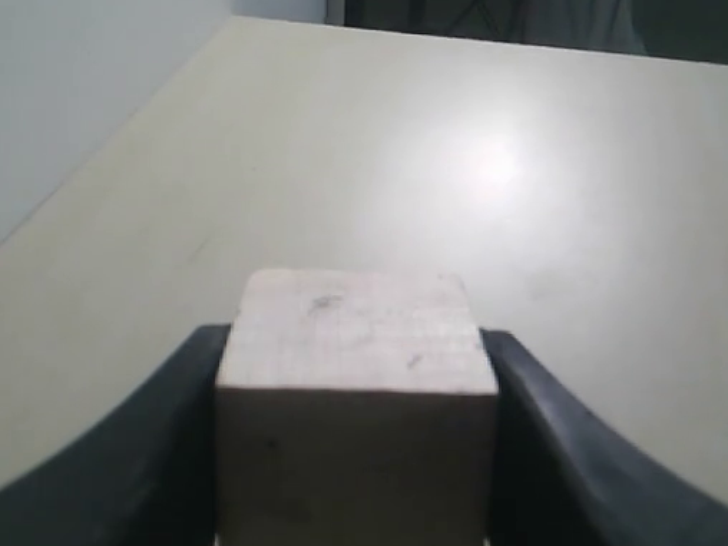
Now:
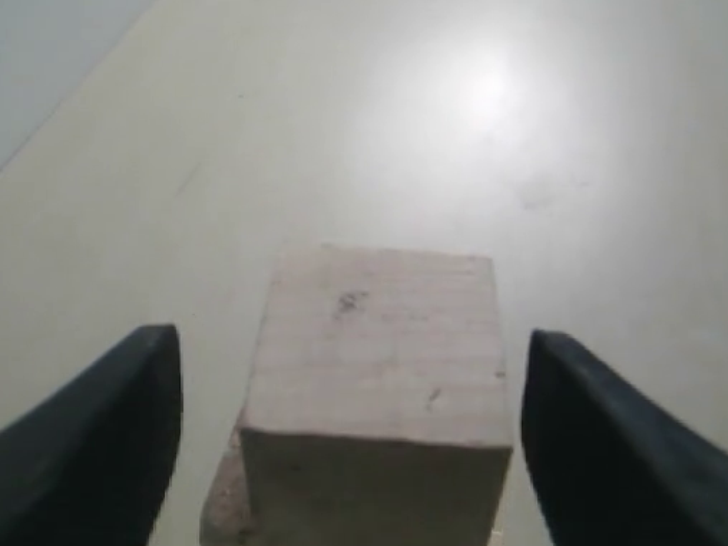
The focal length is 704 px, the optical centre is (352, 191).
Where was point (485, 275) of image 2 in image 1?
moved
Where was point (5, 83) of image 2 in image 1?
[26, 151]
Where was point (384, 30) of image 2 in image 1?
[399, 113]
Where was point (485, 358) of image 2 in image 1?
moved
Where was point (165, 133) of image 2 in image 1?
[178, 206]
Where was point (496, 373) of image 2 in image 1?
moved
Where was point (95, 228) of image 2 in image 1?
[102, 300]
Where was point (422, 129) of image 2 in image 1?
[432, 213]
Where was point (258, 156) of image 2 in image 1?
[269, 233]
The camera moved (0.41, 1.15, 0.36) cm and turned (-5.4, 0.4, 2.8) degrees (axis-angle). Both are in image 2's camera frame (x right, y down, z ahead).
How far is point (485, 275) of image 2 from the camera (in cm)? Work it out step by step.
Same point in image 1: it moved, so can't triangulate
Estimated depth: about 12.7 cm
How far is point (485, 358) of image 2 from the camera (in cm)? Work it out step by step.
Same point in image 1: it moved, so can't triangulate
Estimated depth: about 11.3 cm
